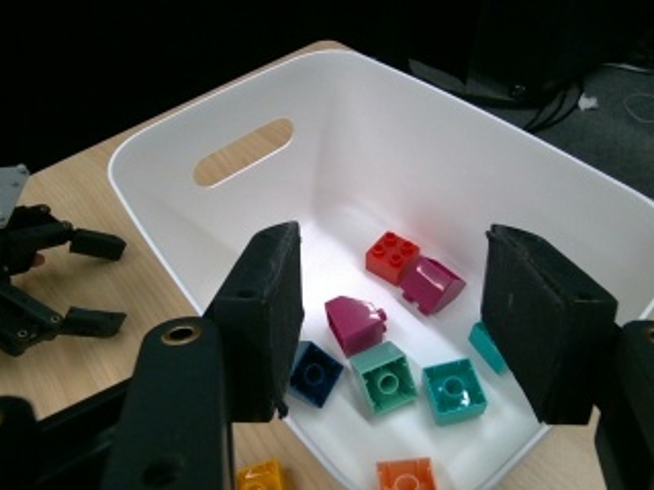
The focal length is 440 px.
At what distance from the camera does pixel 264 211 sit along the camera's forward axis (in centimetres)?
36.7

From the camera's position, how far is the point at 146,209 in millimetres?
281

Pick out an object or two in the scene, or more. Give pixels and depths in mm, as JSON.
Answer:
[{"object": "red block", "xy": [391, 254], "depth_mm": 344}, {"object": "dark blue block", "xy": [315, 372], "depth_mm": 298}]

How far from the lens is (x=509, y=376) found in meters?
0.291

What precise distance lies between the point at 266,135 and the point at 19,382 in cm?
32.4

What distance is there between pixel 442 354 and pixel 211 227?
19.4 centimetres

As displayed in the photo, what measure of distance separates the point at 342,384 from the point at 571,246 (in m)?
0.171

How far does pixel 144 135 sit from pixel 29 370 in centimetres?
21.3

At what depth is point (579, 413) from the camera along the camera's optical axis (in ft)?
0.252

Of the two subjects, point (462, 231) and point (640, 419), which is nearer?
point (640, 419)

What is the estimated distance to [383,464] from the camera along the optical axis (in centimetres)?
25.5

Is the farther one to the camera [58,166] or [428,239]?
[58,166]

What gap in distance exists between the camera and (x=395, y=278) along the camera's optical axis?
339 mm

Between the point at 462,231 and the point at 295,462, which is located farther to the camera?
the point at 462,231

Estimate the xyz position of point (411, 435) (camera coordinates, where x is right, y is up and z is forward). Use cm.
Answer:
(5.4, -12.1, 27.7)

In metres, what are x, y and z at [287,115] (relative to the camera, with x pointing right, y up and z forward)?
(-0.028, 0.095, 0.328)

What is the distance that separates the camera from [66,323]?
0.326 meters

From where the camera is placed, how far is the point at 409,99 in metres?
0.285
